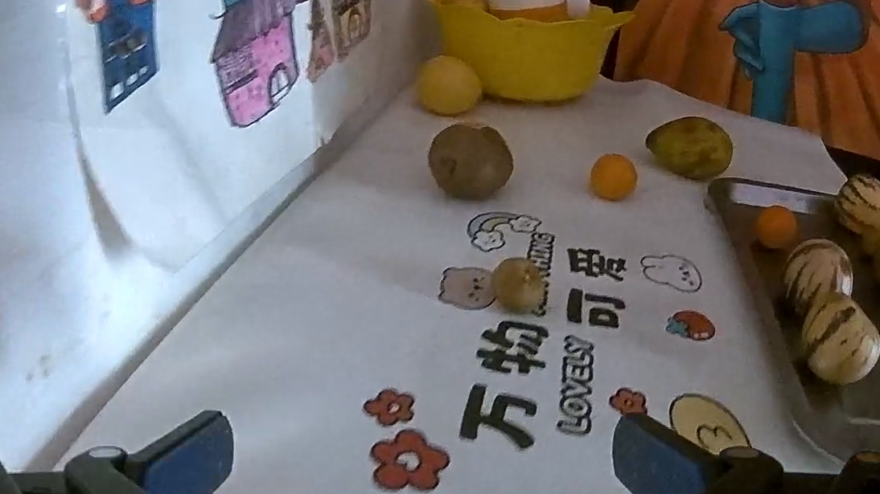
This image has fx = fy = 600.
the brown kiwi-like fruit seen at (x=468, y=159) range from camera	38.9 cm
Euclidean the small orange seen at (x=611, y=181)–the brown kiwi-like fruit seen at (x=468, y=159)	11.1 cm
the brown kiwi-like fruit seen at (x=468, y=159) grip opening	5.8 cm
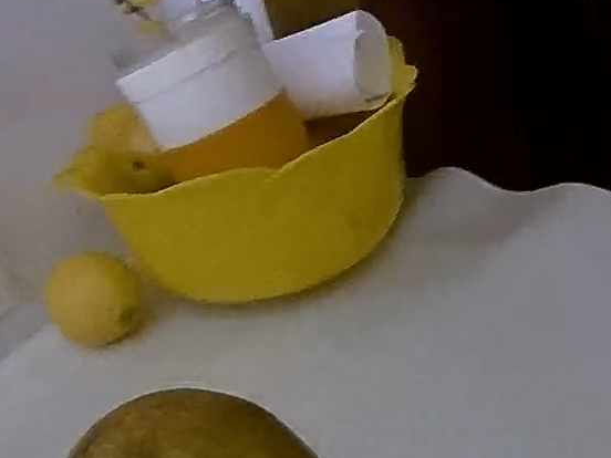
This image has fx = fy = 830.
the lemon seen at (x=92, y=290) range from camera	47.3 cm
Euclidean the lemon seen at (x=92, y=290)–the yellow bowl seen at (x=246, y=235)	10.4 cm
the lemon seen at (x=92, y=290) grip opening	5.7 cm
